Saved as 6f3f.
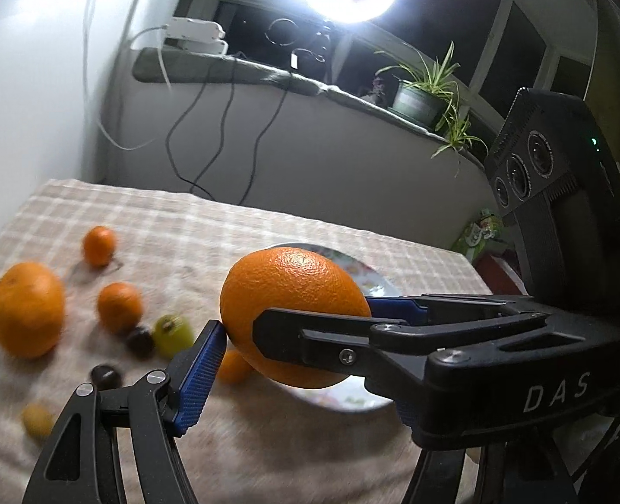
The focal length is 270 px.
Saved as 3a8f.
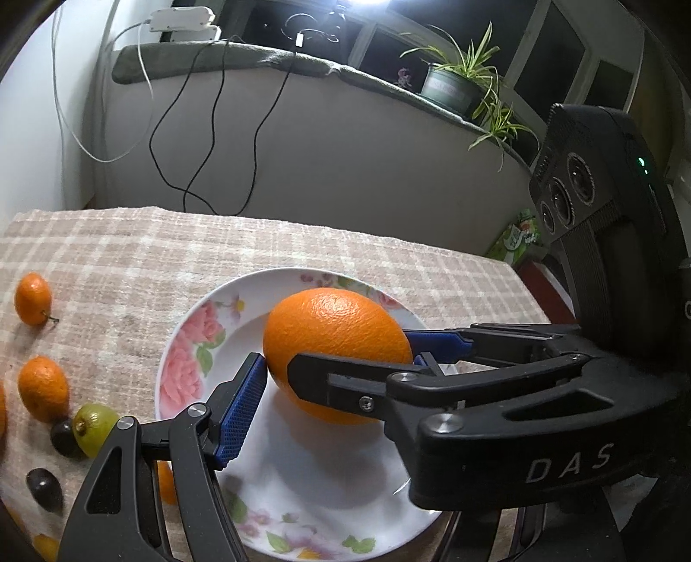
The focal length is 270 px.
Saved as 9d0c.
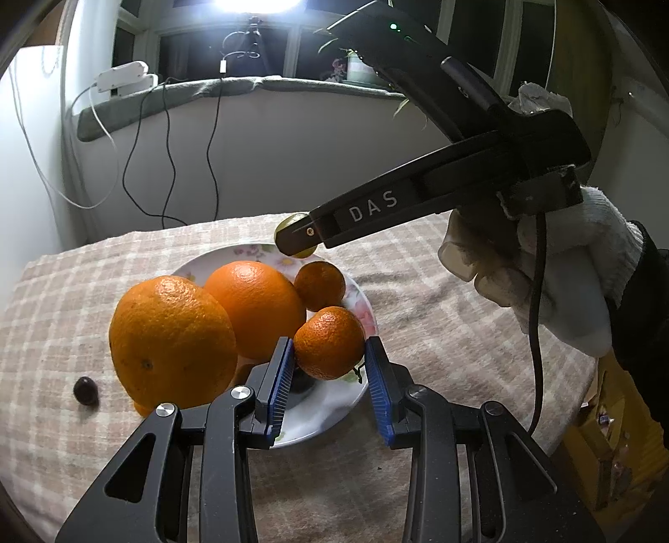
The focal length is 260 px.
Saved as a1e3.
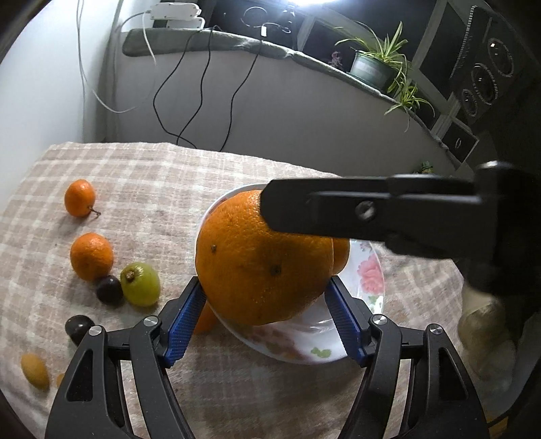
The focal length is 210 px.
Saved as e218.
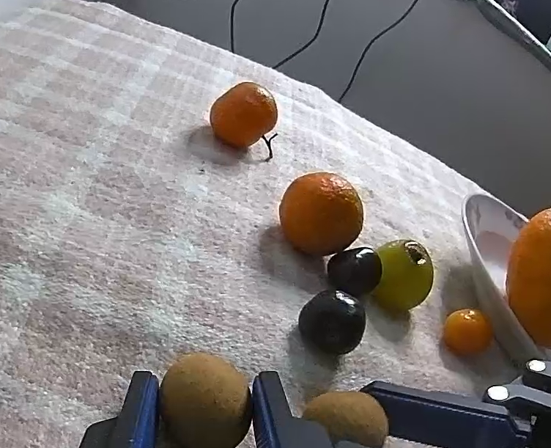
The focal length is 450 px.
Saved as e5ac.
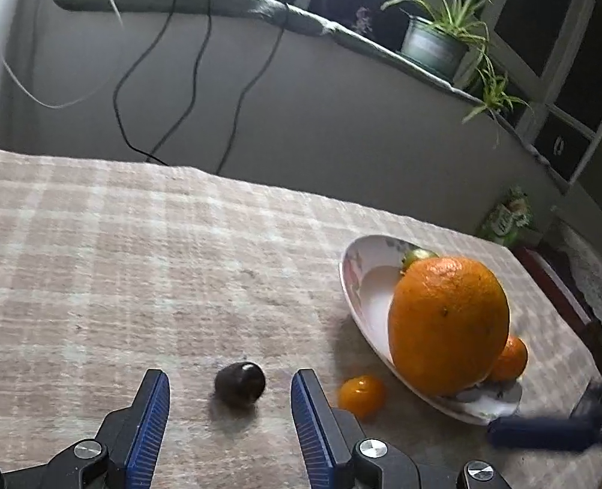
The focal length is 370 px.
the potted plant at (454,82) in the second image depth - 44 centimeters
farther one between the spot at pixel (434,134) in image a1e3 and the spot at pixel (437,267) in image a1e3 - the spot at pixel (434,134) in image a1e3
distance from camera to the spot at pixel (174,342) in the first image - 16 centimeters
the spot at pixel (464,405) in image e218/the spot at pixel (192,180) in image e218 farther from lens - the spot at pixel (192,180) in image e218
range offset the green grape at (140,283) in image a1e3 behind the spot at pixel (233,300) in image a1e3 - 3 centimeters
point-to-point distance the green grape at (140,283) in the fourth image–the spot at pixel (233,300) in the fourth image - 8 centimeters
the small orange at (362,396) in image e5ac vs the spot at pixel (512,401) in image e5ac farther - the spot at pixel (512,401) in image e5ac
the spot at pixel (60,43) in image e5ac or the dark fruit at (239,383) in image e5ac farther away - the spot at pixel (60,43) in image e5ac
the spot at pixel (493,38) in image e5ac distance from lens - 145 centimeters
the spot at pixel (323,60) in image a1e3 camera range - 93 centimeters
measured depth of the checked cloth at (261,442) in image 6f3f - 14 centimeters
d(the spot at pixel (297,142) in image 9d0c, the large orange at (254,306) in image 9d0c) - 51 centimeters
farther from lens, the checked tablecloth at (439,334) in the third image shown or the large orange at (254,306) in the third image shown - the checked tablecloth
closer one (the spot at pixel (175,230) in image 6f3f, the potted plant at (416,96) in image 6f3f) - the spot at pixel (175,230) in image 6f3f
